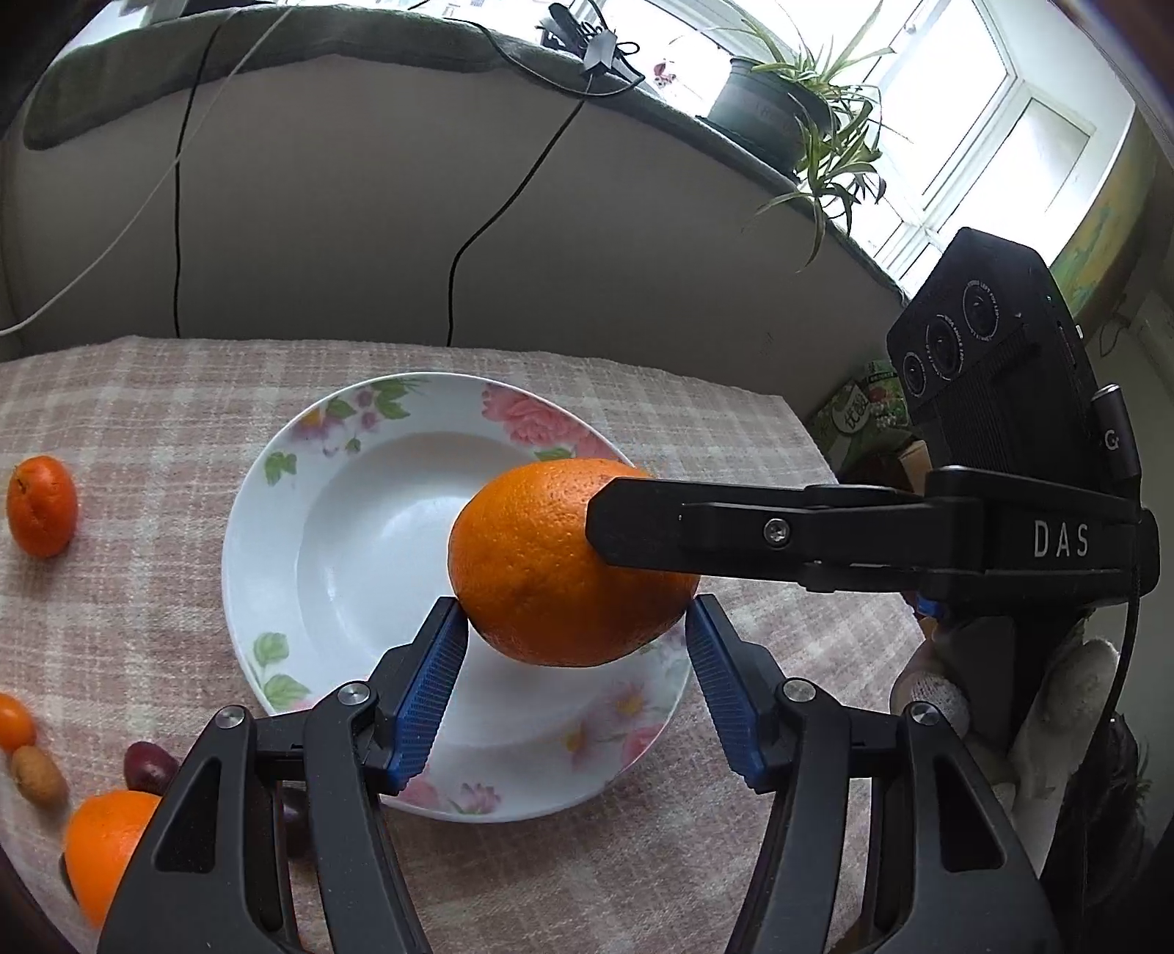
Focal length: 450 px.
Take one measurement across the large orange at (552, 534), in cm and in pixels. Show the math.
Real size ≈ 5.4 cm
Opposite edges: (519, 466), (613, 660)
Size in the image = √((613 - 519)² + (660 - 466)²) = 216 px
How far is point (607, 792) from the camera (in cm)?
14.5
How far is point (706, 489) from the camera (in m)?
0.086
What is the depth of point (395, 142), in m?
0.227
